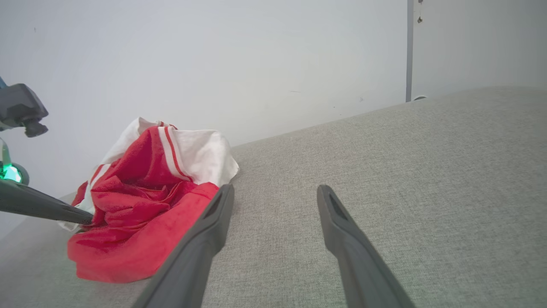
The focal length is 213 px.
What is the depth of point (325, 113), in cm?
52.8
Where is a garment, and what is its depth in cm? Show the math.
Location: (140, 205)
Edge pixels: (78, 276), (198, 130)
Apparent size = sqrt((198 - 78)^2 + (276 - 130)^2) = 189 px
Physical size: about 18.7 cm
Distance from the camera = focal length * physical size / apparent size = 213 * 18.7 / 189 = 21.1 cm
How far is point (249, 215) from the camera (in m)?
0.218
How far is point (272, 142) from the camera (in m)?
0.349
